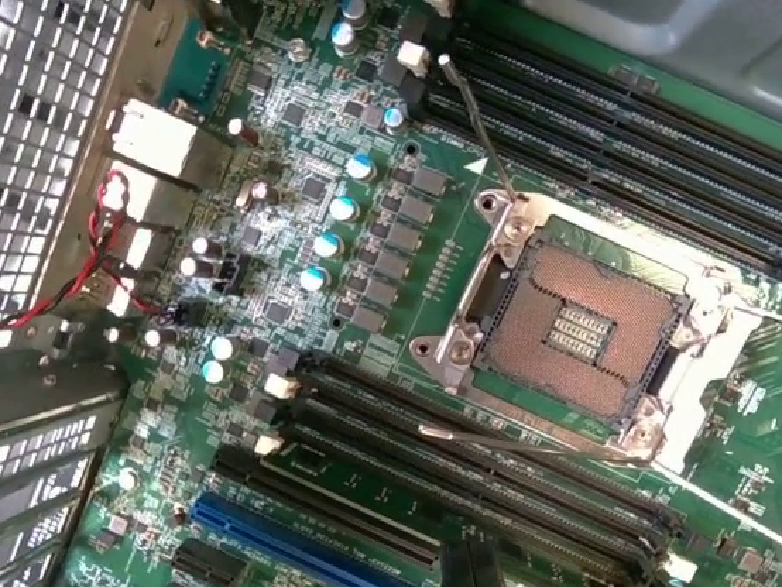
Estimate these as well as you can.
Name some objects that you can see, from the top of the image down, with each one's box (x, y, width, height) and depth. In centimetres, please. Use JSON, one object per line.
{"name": "silver cylindrical capacitor", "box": [332, 21, 27, 35], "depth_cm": 18.4}
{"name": "silver cylindrical capacitor", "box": [191, 237, 33, 23], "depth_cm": 19.1}
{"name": "silver cylindrical capacitor", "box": [179, 257, 37, 21], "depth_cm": 19.2}
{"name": "silver cylindrical capacitor", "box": [144, 327, 35, 22], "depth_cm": 19.8}
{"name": "black PCIe slot", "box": [301, 353, 381, 180], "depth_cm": 19.7}
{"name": "black PCIe slot", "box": [302, 375, 366, 181], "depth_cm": 19.6}
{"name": "black PCIe slot", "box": [296, 402, 358, 177], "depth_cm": 20.2}
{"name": "black PCIe slot", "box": [212, 446, 227, 123], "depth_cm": 20.0}

